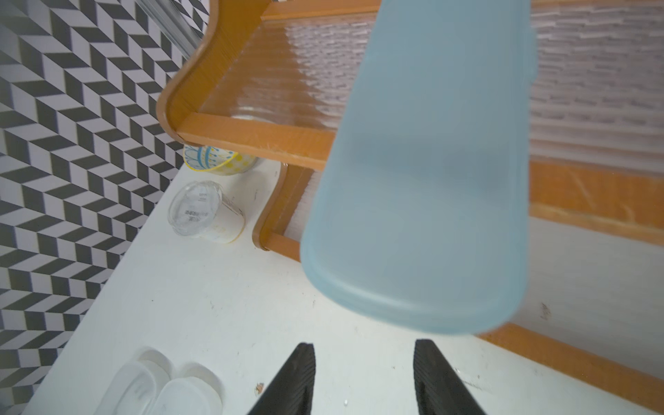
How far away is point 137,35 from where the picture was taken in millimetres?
385

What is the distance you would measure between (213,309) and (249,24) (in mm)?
281

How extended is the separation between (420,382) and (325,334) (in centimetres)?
17.9

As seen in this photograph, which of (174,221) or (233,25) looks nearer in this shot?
(233,25)

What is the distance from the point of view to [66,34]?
32.3 cm

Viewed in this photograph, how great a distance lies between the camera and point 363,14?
0.159 meters

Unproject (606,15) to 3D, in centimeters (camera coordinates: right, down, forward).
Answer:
(12.3, -8.6, 10.7)

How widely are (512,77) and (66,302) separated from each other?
23.74 inches

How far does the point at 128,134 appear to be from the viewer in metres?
0.405

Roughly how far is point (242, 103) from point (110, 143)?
39.5cm

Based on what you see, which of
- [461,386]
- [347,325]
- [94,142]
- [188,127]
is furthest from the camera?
[94,142]

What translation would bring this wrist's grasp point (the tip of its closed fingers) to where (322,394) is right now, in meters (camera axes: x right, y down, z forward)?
(-0.022, 0.110, 0.127)

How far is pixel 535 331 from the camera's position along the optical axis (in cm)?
18.0

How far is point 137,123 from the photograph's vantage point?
0.412 m

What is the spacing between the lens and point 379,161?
0.094m

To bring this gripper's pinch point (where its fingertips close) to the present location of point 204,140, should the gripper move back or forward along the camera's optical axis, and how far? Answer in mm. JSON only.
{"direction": "forward", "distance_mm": 55}

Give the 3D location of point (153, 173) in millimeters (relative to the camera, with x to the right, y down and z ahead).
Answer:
(-360, -71, 447)

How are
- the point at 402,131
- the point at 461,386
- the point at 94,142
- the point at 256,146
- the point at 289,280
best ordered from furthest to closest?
the point at 94,142 → the point at 289,280 → the point at 256,146 → the point at 402,131 → the point at 461,386

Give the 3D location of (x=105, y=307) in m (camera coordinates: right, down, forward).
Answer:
(-0.338, 0.127, 0.334)

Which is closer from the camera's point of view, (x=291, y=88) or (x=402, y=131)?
(x=402, y=131)

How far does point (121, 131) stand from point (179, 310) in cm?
31.5

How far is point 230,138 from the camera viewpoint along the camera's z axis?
14.1 cm

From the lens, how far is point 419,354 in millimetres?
80

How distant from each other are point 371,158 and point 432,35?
0.236 feet

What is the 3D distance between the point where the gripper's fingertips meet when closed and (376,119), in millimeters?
91

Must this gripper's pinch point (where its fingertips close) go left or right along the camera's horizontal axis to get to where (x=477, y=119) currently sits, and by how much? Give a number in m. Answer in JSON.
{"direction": "right", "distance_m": 0.049}
